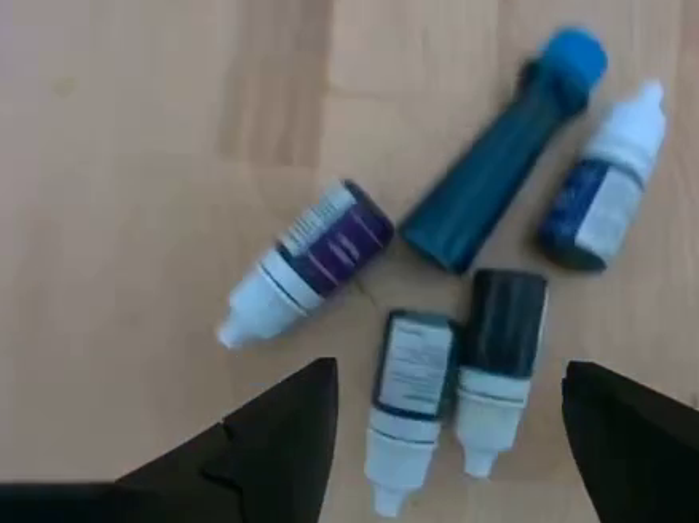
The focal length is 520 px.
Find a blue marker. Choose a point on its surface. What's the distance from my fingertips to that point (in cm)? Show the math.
Where the fingertips would meet: at (449, 376), depth ≈ 10.9 cm
Blue marker: at (500, 168), depth ≈ 12.6 cm
Ahead = object depth - fingertip depth = 12.6 - 10.9 = 1.7 cm
Right of the fingertips ≈ 1.4 cm
Down from the fingertips ≈ -4.8 cm
Distance = sqrt(ahead^2 + right^2 + down^2) = sqrt(1.7^2 + 1.4^2 + (-4.8)^2) = 5.3 cm
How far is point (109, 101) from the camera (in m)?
0.144
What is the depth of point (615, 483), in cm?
8.4
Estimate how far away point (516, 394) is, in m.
0.122
